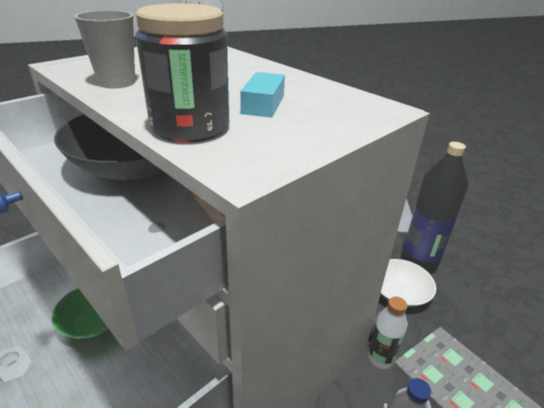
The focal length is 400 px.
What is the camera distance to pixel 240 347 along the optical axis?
0.416 meters

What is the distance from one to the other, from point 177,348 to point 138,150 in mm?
324

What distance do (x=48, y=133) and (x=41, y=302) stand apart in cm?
27.6

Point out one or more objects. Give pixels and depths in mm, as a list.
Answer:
- bottle (436, 210): 829 mm
- cup (109, 46): 491 mm
- jar (184, 70): 359 mm

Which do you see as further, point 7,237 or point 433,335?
point 7,237

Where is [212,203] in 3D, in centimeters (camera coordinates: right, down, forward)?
(-5.2, 0.0, 34.4)

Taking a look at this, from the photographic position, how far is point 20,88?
1837 mm

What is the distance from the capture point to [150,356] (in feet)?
1.912

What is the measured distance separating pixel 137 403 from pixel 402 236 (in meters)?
0.752

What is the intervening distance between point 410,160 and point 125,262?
36.5cm

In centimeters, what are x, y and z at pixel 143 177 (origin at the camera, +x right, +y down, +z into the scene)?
(-17.0, -3.5, 52.9)

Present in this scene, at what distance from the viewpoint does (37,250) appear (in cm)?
69.8

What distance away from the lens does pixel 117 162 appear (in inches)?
18.86

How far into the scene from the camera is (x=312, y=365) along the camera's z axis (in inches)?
23.30

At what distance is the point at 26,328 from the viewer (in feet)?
2.019

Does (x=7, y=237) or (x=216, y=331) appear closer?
(x=216, y=331)

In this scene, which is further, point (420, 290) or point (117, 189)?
point (420, 290)

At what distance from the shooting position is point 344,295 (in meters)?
0.560
